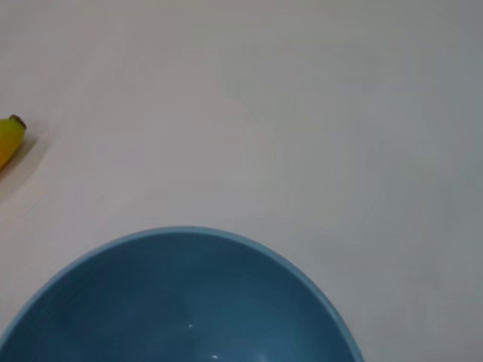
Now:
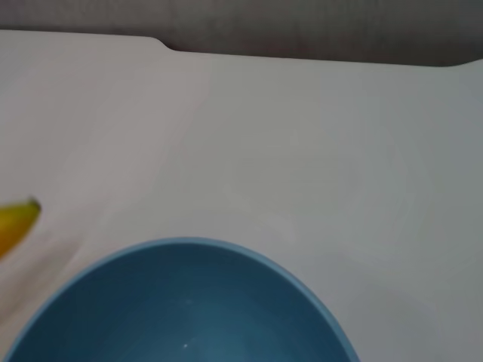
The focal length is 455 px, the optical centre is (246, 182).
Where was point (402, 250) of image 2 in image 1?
[456, 127]
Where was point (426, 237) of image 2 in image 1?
out of view
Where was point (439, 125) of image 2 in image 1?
out of view
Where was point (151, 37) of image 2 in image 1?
out of view
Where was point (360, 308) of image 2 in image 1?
[399, 192]
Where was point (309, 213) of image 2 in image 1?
[343, 79]
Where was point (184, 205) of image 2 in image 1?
[189, 63]
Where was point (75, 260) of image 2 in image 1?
[57, 121]
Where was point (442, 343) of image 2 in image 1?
out of view
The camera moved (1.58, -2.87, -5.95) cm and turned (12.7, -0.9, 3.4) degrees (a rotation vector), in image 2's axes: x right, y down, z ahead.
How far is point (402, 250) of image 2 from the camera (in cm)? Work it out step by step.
Same point in image 1: (456, 127)
Lens distortion: small
Corrected for the turn = (456, 127) rotated by (-12.7, 0.9, -3.4) degrees = (463, 216)
Shift in x = 463 − 402 = 61 px
Pixels from centre = 463 − 246 = 217 px
Depth = (focal length × move right − pixels from centre × move ahead) / shift = (455 × 1.58 − 217 × (-5.95)) / 61 = (718.9 − (-1291.15)) / 61 = 2010.05 / 61 = 33.0 cm
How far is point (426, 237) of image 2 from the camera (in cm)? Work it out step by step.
Same point in image 1: out of view, so can't triangulate
Depth ≈ 33.7 cm
